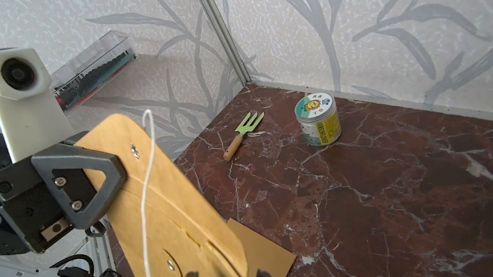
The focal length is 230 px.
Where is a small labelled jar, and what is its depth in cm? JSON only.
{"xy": [317, 115], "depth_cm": 47.6}
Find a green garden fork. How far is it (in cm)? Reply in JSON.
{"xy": [247, 125], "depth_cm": 70.6}
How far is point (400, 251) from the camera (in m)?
0.34
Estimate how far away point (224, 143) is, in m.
0.73
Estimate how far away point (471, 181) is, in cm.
35.1
